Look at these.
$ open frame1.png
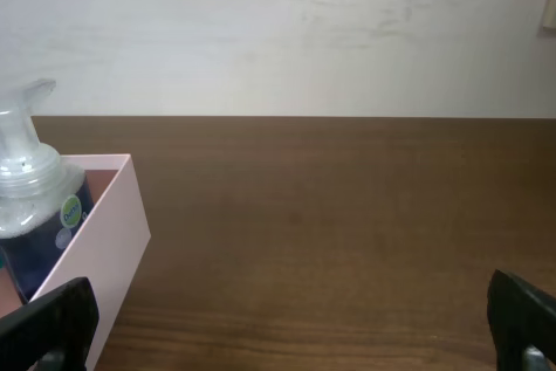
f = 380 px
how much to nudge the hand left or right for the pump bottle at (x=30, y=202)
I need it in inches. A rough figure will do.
Left: 6 inches
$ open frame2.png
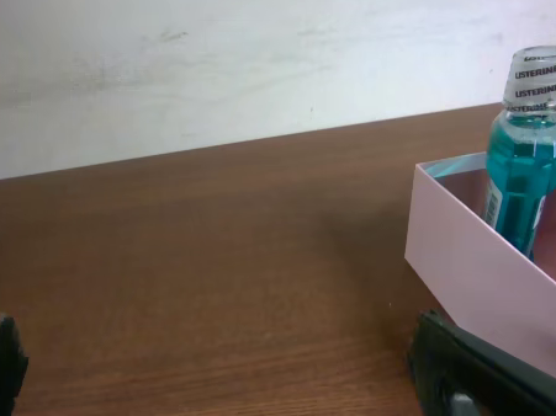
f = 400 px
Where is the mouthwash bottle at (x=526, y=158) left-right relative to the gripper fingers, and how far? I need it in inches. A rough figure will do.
Right: 7 inches
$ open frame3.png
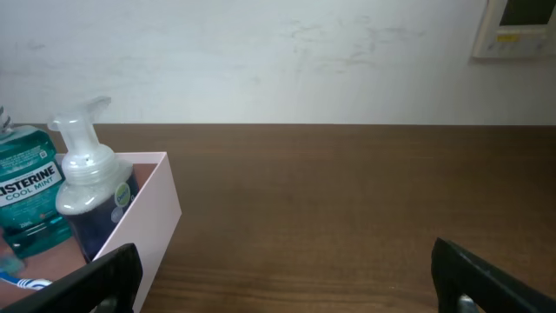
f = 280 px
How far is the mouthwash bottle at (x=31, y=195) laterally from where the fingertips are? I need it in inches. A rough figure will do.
Left: 10 inches
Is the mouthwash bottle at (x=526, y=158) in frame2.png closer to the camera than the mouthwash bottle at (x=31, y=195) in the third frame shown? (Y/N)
Y
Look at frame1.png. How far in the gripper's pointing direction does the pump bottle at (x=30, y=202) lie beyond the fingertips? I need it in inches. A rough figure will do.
5 inches
